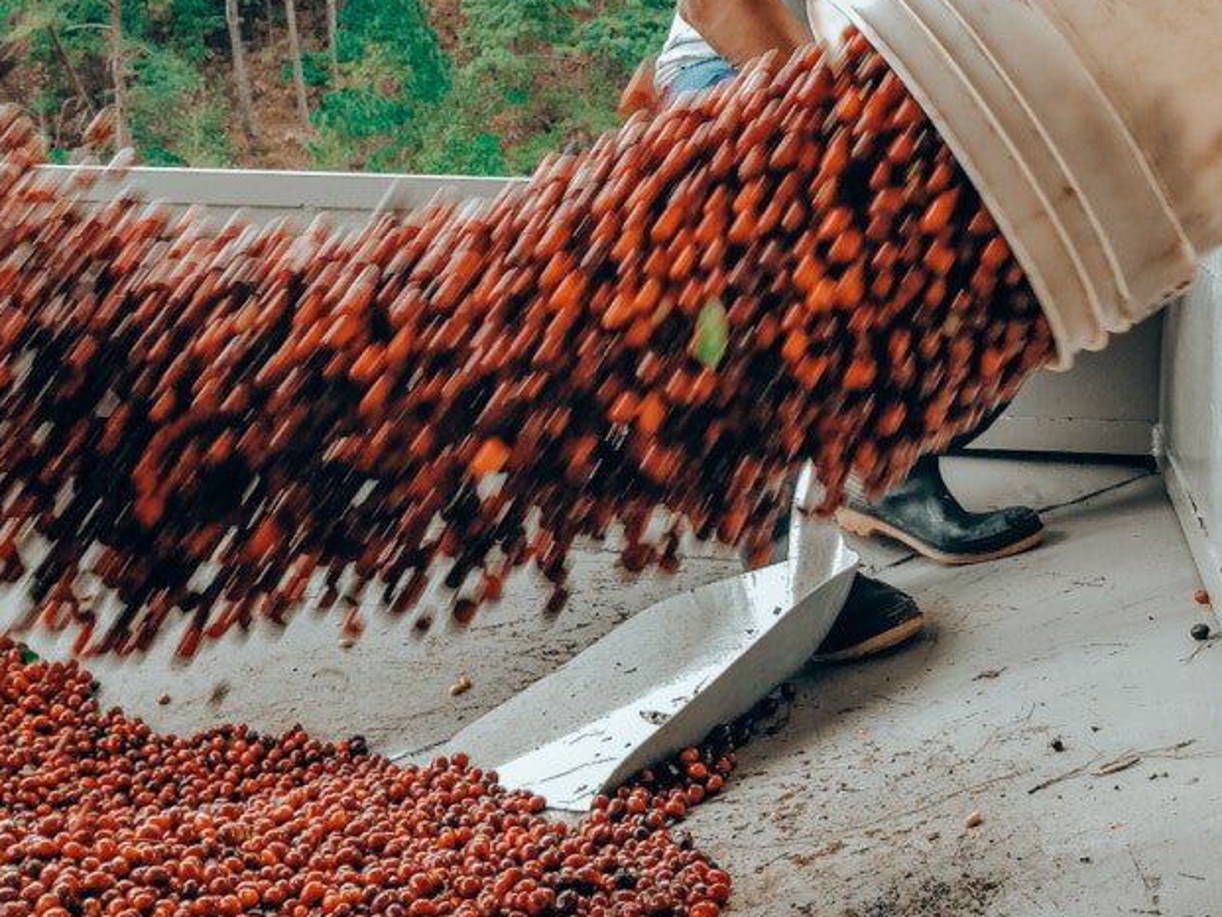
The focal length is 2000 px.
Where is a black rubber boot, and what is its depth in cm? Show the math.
Pixel: (939, 522)
Edges: (843, 504), (1039, 536)
Size in pixels = √((1039 − 843)² + (536 − 504)²) = 199 px
True size ≈ 23.0 cm
Distance from the camera = focal length × true size / size in pixels = 2000 × 23.0 / 199 = 231.2 cm
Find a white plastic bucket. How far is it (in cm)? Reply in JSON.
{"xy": [1154, 36], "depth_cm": 135.6}
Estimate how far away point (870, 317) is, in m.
1.359
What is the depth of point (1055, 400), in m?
2.567
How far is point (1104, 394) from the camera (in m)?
2.546
